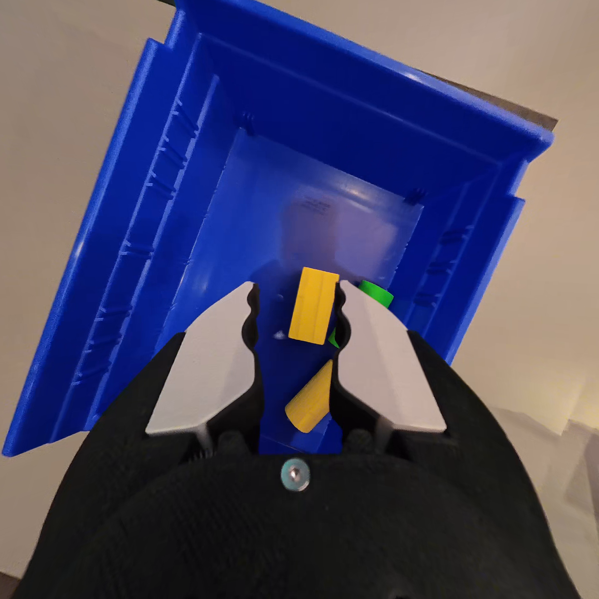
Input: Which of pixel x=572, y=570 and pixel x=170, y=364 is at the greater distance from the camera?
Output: The farther one is pixel x=572, y=570.
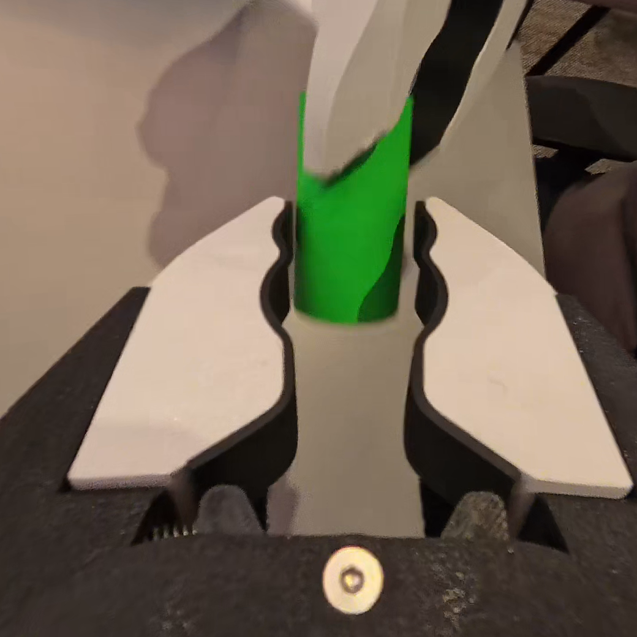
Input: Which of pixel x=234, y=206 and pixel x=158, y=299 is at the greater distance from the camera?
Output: The farther one is pixel x=234, y=206.
